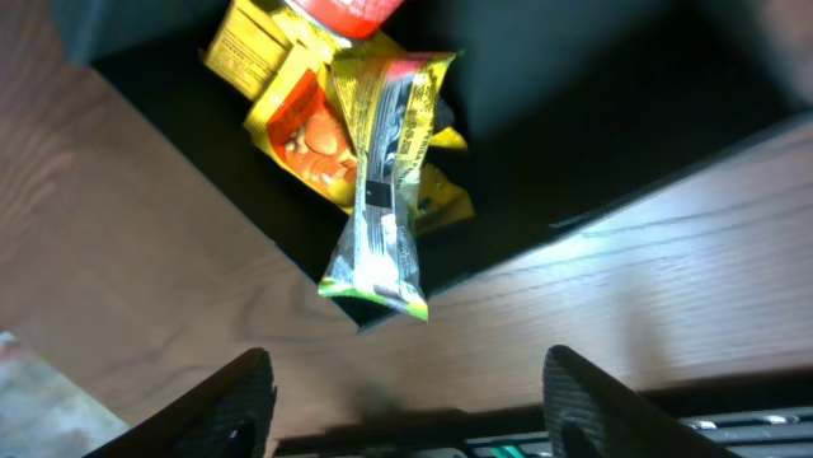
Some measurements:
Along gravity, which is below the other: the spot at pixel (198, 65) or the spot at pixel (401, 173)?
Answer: the spot at pixel (198, 65)
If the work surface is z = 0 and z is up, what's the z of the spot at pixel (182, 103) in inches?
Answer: approximately 2.3 inches
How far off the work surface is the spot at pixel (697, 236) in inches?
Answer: approximately 0.0 inches
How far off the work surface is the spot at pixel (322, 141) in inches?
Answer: approximately 1.9 inches
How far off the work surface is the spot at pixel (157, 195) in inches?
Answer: approximately 0.0 inches
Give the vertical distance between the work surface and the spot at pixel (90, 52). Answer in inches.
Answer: approximately 3.2 inches
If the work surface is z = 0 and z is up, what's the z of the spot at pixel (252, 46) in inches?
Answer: approximately 1.3 inches
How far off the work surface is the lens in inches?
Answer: approximately 8.4 inches
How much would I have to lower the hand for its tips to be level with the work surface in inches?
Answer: approximately 6.3 inches
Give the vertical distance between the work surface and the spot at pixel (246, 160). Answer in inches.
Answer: approximately 2.2 inches
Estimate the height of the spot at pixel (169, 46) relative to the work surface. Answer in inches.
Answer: approximately 1.6 inches
